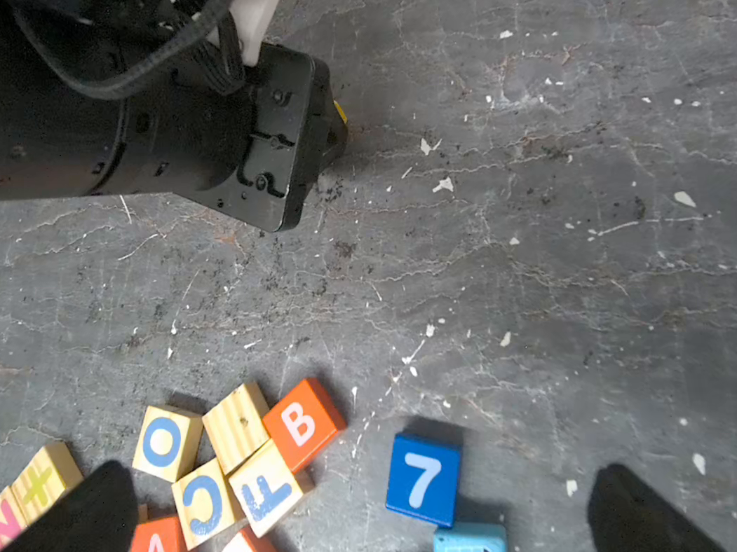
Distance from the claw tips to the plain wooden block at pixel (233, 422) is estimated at 16.9 cm.
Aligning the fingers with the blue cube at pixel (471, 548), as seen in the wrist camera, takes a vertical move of 11.0 cm down.
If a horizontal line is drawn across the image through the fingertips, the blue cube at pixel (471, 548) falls below it.
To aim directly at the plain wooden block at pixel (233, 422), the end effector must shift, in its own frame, down.
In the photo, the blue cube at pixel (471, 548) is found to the right of the gripper.
